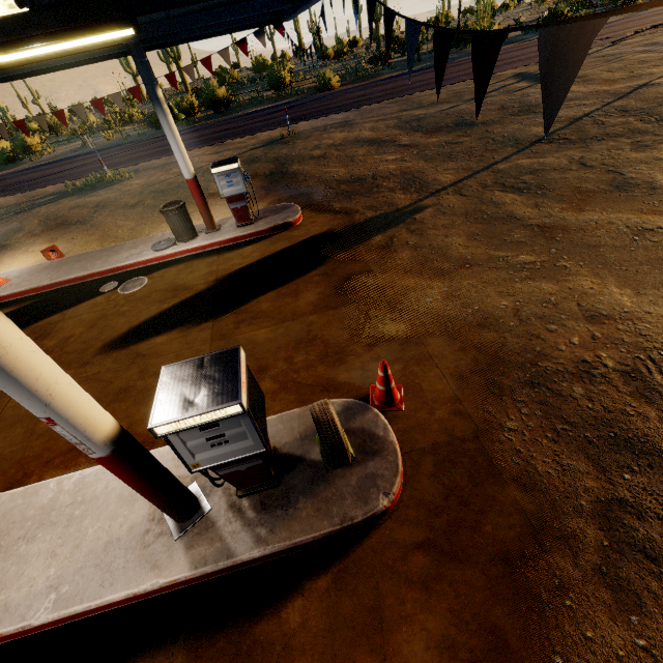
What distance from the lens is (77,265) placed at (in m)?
8.70

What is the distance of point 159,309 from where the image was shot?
6.82 meters

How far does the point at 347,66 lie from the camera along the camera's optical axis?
3316cm

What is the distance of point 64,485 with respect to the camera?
389cm

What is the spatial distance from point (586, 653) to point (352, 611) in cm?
172

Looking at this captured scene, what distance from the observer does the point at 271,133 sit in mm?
16453

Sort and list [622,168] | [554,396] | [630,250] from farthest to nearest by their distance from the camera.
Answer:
1. [622,168]
2. [630,250]
3. [554,396]

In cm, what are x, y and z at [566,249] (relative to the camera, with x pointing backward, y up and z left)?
(-603, 150, -427)

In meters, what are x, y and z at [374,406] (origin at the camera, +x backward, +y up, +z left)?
(-4.22, -0.96, -0.55)

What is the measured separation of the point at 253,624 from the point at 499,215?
8.03m

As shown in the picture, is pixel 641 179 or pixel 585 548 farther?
pixel 641 179

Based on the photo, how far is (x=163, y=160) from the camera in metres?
16.3

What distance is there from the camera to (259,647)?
2.70 metres

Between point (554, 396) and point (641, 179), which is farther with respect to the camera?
point (641, 179)

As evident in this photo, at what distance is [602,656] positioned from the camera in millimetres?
2393

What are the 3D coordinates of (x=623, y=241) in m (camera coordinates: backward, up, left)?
(-5.87, 1.59, -5.16)

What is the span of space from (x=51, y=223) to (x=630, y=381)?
659 inches

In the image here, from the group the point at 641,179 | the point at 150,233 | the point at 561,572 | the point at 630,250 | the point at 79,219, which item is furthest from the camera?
the point at 79,219

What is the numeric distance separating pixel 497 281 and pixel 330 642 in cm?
537

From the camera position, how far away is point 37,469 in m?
4.36

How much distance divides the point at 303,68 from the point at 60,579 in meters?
52.5

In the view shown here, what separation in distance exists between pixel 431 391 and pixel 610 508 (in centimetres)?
196
